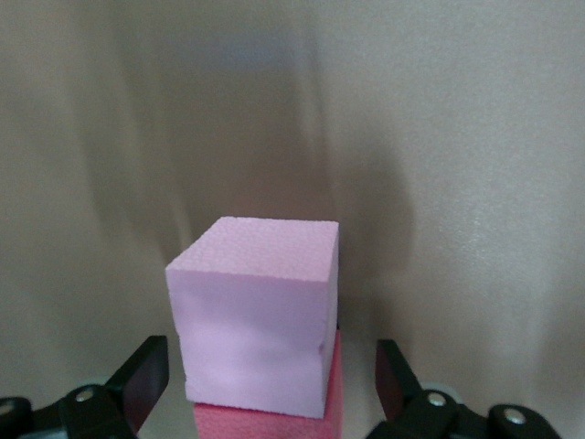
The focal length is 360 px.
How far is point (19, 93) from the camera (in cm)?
17.8
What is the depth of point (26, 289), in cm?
22.2
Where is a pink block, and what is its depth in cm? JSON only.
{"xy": [252, 288], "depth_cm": 12.2}
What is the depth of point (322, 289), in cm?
11.8
